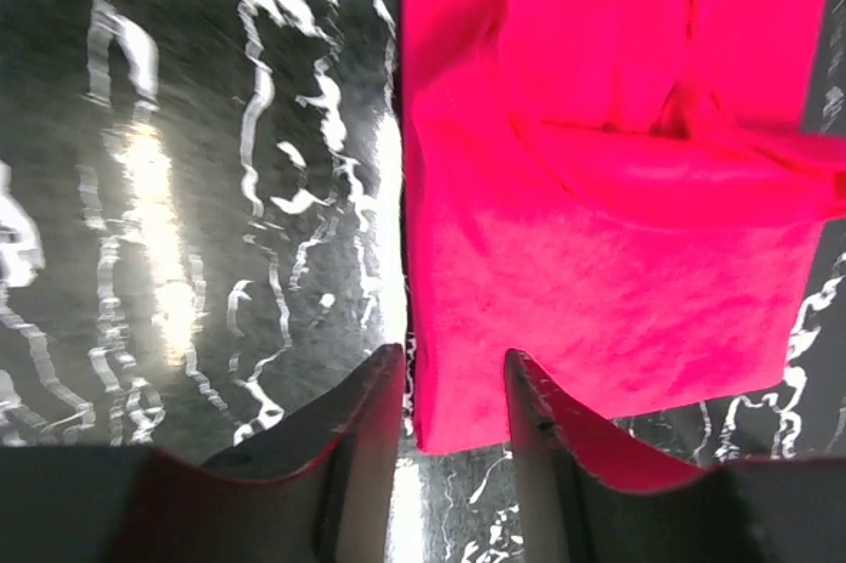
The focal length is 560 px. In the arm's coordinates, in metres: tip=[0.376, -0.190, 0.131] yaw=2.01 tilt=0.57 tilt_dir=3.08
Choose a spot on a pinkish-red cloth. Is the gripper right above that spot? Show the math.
Pinkish-red cloth: pixel (623, 198)
Spot straight below the gripper: (378, 239)
Error right in the picture ≈ 0.102 m
Error up in the picture ≈ 0.022 m
Picture right, in the arm's axes = (cos(yaw), sin(yaw)) = (cos(2.01), sin(2.01)) = (-0.425, 0.905)
Picture up, in the arm's axes = (-sin(yaw), cos(yaw)) = (-0.905, -0.425)
Move = error right × picture right + error up × picture up = 0.102 × (-0.425, 0.905) + 0.022 × (-0.905, -0.425) = (-0.063, 0.083) m
New position = tip + move = (0.376, -0.190) + (-0.063, 0.083) = (0.313, -0.107) m
Distance to move = √((-0.063)² + 0.083²) = 0.104 m
Lined up (within 0.02 m)? 0.104 ≥ 0.02, so no
